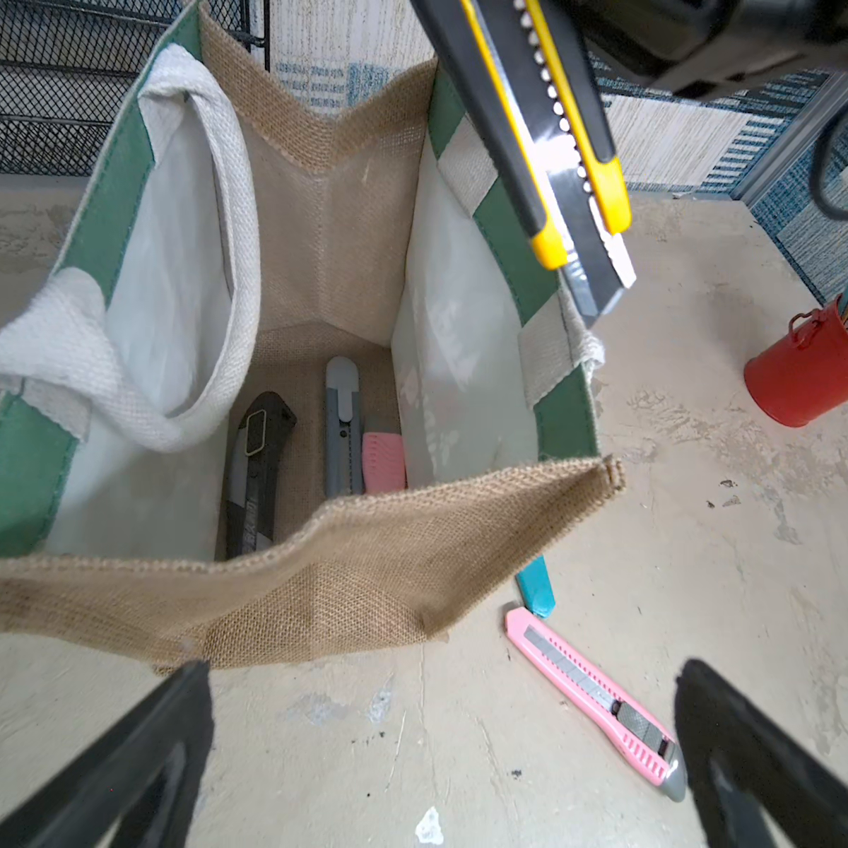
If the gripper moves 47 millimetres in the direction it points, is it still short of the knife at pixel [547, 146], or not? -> Yes.
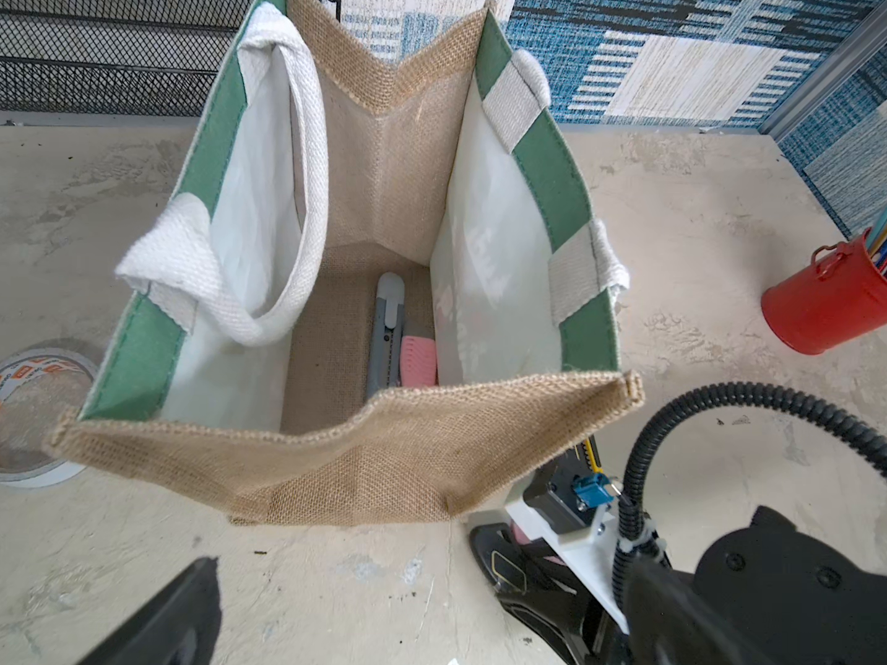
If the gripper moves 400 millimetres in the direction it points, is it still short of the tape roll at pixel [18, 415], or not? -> No.
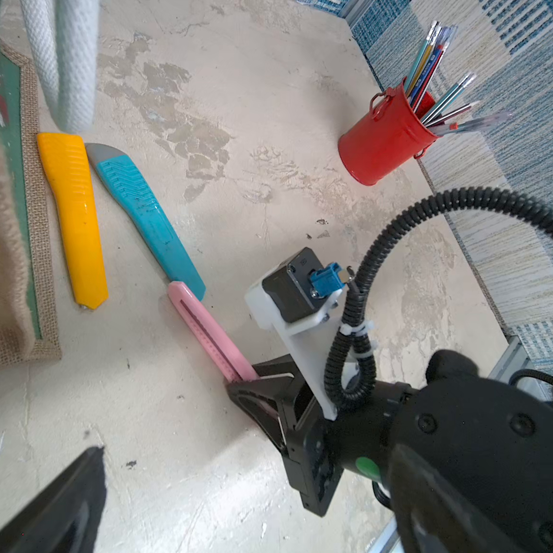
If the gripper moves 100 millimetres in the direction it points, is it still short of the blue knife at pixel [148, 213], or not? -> Yes.
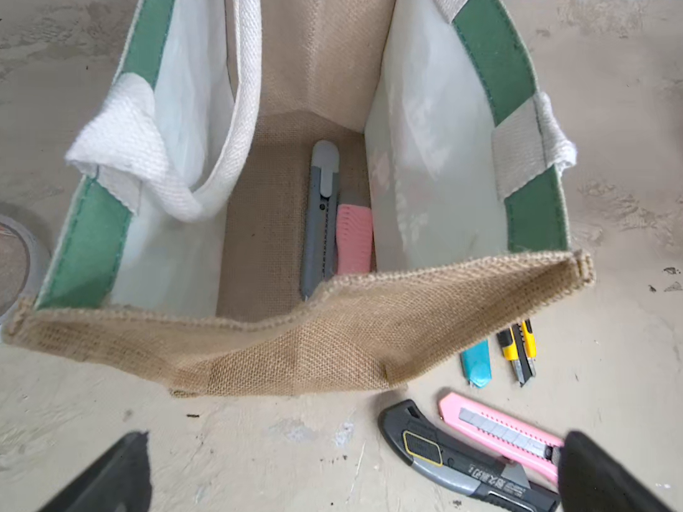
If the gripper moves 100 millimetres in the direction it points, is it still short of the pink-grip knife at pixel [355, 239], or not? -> Yes.
